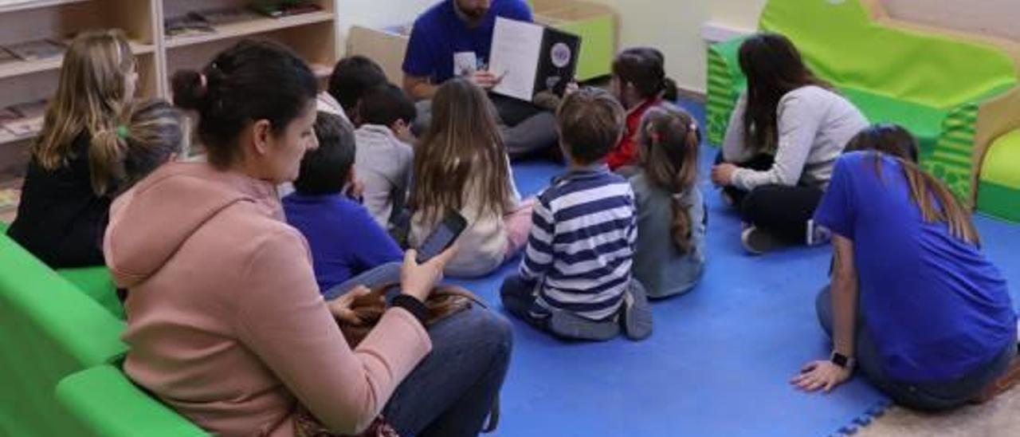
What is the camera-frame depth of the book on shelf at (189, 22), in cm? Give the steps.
Edge pixels: (164, 32), (214, 28)
Physical size parallel to the image plane ≈ 20.6 cm
Size in the image = √((214 − 164)² + (32 − 28)²) = 50 px
Focal length ≈ 1230 px
Distance from the camera = focal length × physical size ÷ size in the image = 1230 × 20.6 ÷ 50 = 506.8 cm
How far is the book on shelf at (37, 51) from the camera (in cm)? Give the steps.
Edge pixels: (5, 52), (66, 43)
Physical size parallel to the image plane ≈ 23.2 cm
Size in the image = √((66 − 5)² + (52 − 43)²) = 62 px
Distance from the camera = focal length × physical size ÷ size in the image = 1230 × 23.2 ÷ 62 = 460.3 cm
